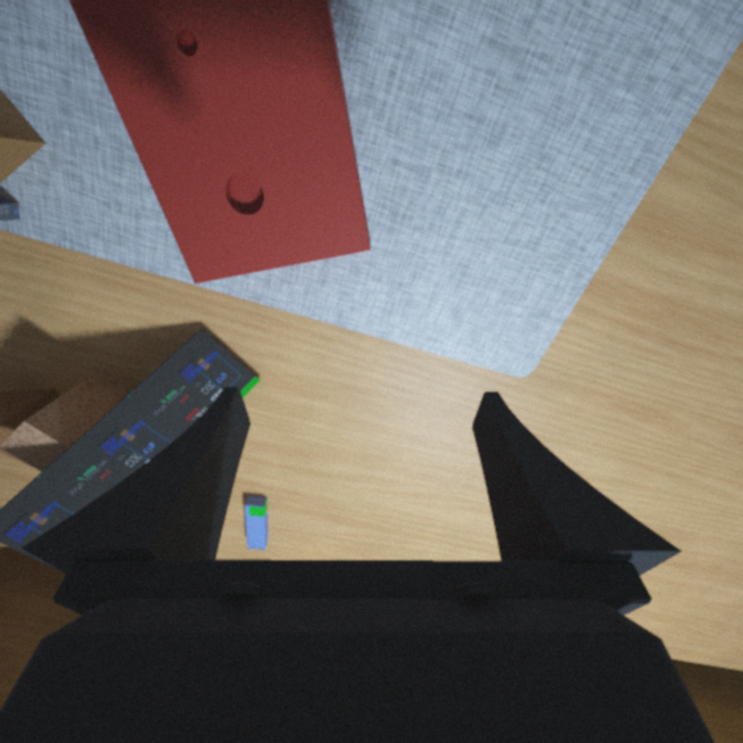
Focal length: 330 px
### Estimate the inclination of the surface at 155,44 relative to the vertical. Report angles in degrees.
90

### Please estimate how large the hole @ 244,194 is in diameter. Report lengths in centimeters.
1.8

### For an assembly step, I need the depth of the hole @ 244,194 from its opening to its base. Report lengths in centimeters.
0.7

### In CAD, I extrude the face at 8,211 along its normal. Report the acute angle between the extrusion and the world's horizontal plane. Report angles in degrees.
0

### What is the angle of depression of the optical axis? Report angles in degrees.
60

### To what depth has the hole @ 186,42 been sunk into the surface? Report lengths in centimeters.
0.5

